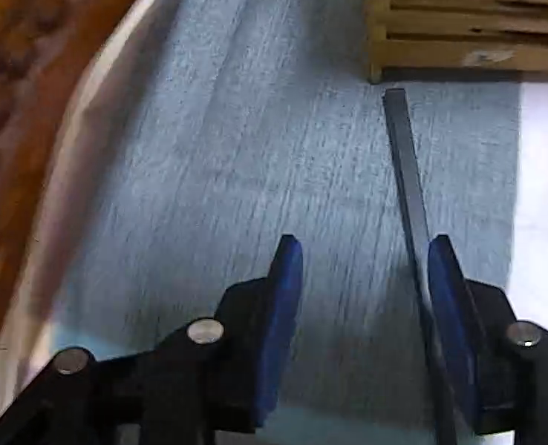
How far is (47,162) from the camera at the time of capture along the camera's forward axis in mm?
125

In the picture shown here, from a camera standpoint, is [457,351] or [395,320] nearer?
[457,351]

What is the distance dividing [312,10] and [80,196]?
0.463 ft

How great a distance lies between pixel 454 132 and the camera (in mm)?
178

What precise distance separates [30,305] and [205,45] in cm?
13.4

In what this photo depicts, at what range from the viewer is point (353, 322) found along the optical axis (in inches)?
6.95

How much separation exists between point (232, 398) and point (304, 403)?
0.105 meters

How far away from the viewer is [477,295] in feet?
0.307

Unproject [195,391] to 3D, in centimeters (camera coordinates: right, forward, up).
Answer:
(-1.4, 7.5, -3.0)

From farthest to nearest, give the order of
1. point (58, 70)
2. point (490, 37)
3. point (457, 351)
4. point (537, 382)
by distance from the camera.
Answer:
1. point (490, 37)
2. point (58, 70)
3. point (457, 351)
4. point (537, 382)

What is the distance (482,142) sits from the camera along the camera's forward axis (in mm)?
173

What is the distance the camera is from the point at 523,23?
0.139 meters

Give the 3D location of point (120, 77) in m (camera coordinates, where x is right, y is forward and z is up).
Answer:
(-0.070, 0.189, 0.061)

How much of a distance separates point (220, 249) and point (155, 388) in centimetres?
10.8

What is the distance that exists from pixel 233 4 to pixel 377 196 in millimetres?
111

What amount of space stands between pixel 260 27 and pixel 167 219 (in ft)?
0.330

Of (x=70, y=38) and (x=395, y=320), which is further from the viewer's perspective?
(x=395, y=320)

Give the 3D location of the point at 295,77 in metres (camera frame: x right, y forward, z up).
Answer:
(0.009, 0.200, 0.065)

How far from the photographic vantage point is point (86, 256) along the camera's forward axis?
17.4 centimetres

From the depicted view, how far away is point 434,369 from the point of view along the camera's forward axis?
16.3cm

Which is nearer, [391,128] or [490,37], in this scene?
[490,37]

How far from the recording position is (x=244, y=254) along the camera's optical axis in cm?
18.2

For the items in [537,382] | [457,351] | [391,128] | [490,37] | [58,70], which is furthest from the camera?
[391,128]
